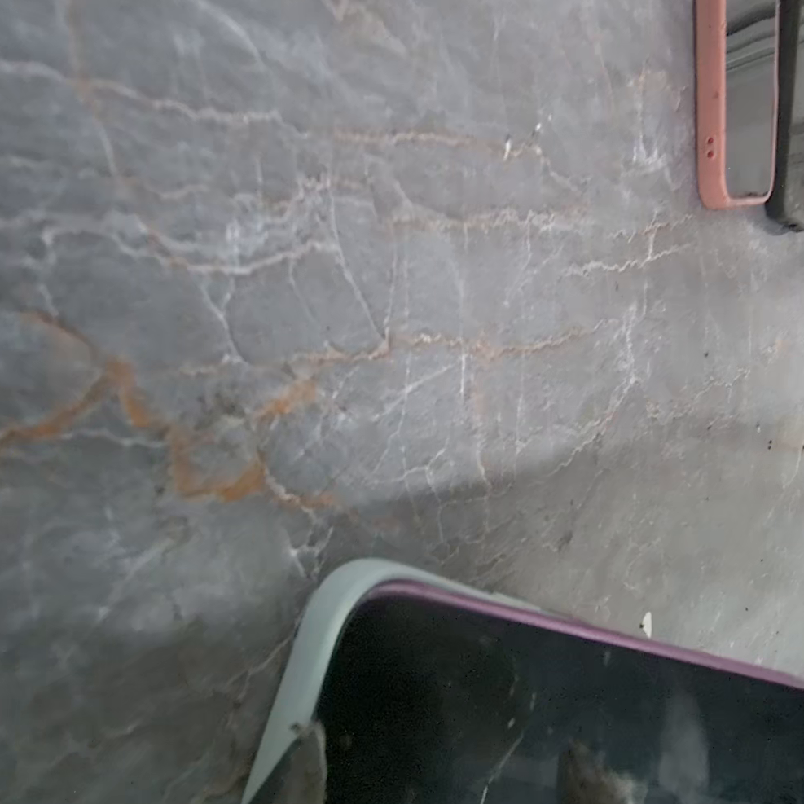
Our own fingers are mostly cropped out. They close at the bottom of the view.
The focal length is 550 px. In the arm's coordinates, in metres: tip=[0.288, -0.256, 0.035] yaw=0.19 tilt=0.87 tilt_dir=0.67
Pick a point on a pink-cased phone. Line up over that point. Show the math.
Pink-cased phone: at (713, 106)
Where the gripper would land: (389, 744)
Offset right in the picture ≈ 0.182 m
Offset up in the picture ≈ 0.165 m
Picture right, in the arm's axes = (cos(yaw), sin(yaw)) = (cos(0.19), sin(0.19)) = (0.982, 0.189)
Picture up, in the arm's axes = (-sin(yaw), cos(yaw)) = (-0.189, 0.982)
Move = offset right × picture right + offset up × picture up = 0.182 × (0.982, 0.189) + 0.165 × (-0.189, 0.982) = (0.148, 0.196) m
Target = tip + move = (0.288, -0.256) + (0.148, 0.196) = (0.436, -0.060) m
Distance to move = √(0.148² + 0.196²) = 0.246 m
Lined up before moving (within 0.02 m)? 0.246 ≥ 0.02, so no
